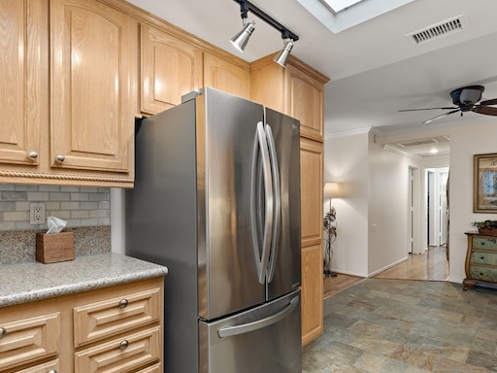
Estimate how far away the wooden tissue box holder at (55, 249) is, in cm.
165.1
